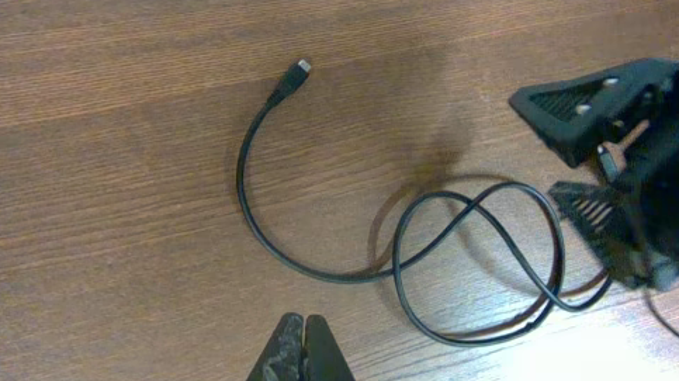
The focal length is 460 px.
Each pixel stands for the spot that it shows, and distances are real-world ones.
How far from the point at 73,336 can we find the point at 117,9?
0.245 metres

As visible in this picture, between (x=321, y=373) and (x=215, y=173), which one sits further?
(x=215, y=173)

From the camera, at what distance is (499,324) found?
411 mm

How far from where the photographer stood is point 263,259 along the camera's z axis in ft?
1.171

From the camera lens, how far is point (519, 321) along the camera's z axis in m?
0.417

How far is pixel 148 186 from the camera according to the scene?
335 millimetres

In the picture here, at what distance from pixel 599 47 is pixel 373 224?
0.286 m

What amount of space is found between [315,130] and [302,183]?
0.147 ft

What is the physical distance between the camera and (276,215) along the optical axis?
361 millimetres

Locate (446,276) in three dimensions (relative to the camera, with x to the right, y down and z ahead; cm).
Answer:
(9.0, 7.3, 39.9)

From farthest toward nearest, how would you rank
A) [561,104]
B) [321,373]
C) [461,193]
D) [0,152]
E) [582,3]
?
1. [582,3]
2. [461,193]
3. [0,152]
4. [561,104]
5. [321,373]

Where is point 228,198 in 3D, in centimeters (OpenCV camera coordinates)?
(-8.7, 0.7, 35.1)

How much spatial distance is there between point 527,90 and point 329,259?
7.50 inches

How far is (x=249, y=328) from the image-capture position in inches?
13.87

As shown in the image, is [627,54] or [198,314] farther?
[627,54]

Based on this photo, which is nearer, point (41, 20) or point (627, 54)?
point (41, 20)

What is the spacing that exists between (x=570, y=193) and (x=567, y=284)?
123 millimetres

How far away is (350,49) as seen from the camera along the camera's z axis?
1.250 feet

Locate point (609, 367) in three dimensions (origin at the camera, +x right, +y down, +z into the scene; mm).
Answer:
(249, 164, 440)

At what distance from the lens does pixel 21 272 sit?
31.0 cm

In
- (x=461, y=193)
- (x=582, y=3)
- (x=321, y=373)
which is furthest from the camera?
(x=582, y=3)

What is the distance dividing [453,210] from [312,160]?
5.15 inches

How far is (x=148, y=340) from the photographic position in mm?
332
